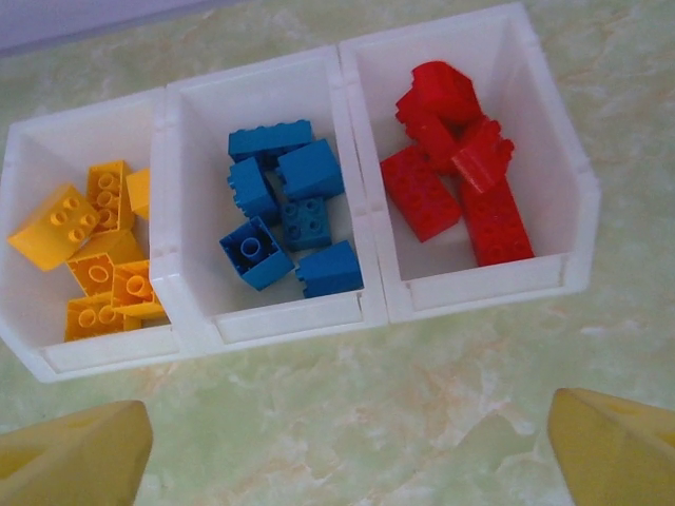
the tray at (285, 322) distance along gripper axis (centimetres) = 15
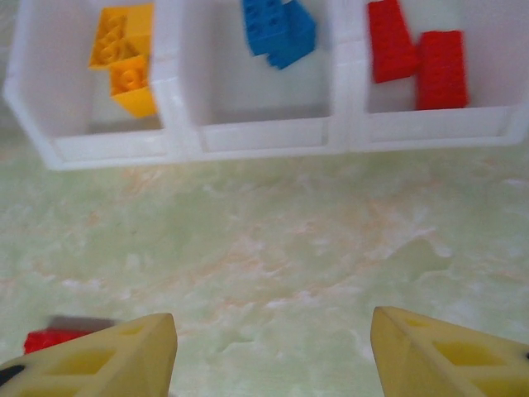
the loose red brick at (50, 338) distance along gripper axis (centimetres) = 11
